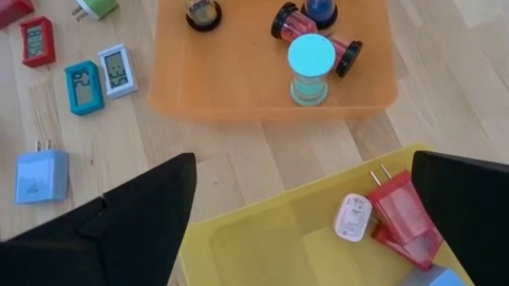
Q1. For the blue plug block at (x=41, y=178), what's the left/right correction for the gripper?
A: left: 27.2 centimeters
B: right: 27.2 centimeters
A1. A

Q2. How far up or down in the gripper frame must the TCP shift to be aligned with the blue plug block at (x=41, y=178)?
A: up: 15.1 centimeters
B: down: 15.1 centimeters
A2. B

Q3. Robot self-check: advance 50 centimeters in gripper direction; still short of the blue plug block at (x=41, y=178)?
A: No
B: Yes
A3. A

